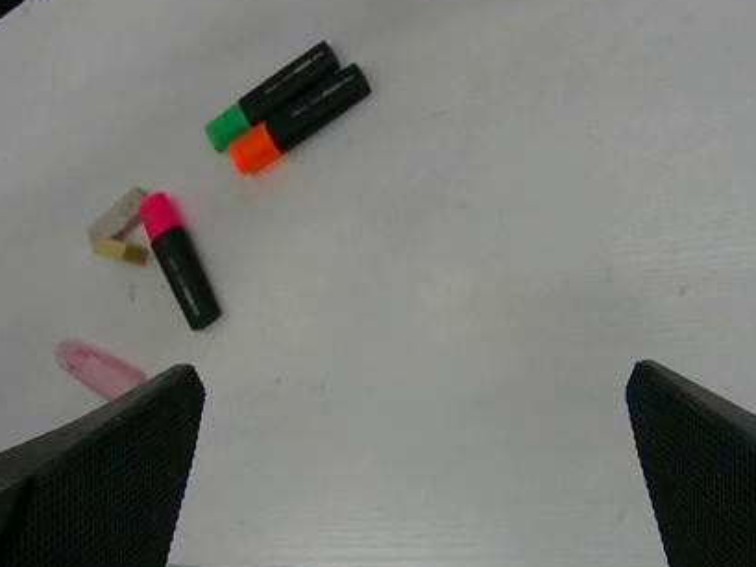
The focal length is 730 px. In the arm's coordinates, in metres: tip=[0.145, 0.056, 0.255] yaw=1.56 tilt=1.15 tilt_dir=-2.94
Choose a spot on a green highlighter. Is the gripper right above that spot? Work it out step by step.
Green highlighter: pixel (318, 63)
Spot straight below the gripper: (625, 411)
Error right in the image ≈ -0.181 m
Error up in the image ≈ 0.228 m
Image right, in the arm's axes = (cos(yaw), sin(yaw)) = (cos(1.56), sin(1.56)) = (0.011, 1.000)
Image up, in the arm's axes = (-sin(yaw), cos(yaw)) = (-1.000, 0.011)
Move = error right × image right + error up × image up = -0.181 × (0.011, 1.000) + 0.228 × (-1.000, 0.011) = (-0.230, -0.178) m
New position = tip + move = (0.145, 0.056) + (-0.230, -0.178) = (-0.085, -0.122) m
Length of the move = √((-0.230)² + (-0.178)²) = 0.291 m
Lined up (within 0.02 m)? 0.291 ≥ 0.02, so no
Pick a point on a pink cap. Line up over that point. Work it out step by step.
Pink cap: pixel (158, 211)
Spot straight below the gripper: (625, 411)
Error right in the image ≈ -0.308 m
Error up in the image ≈ 0.142 m
Image right, in the arm's axes = (cos(yaw), sin(yaw)) = (cos(1.56), sin(1.56)) = (0.011, 1.000)
Image up, in the arm's axes = (-sin(yaw), cos(yaw)) = (-1.000, 0.011)
Move = error right × image right + error up × image up = -0.308 × (0.011, 1.000) + 0.142 × (-1.000, 0.011) = (-0.145, -0.306) m
New position = tip + move = (0.145, 0.056) + (-0.145, -0.306) = (0.000, -0.250) m
Length of the move = √((-0.145)² + (-0.306)²) = 0.339 m
Already lined up (within 0.02 m)? 0.339 ≥ 0.02, so no
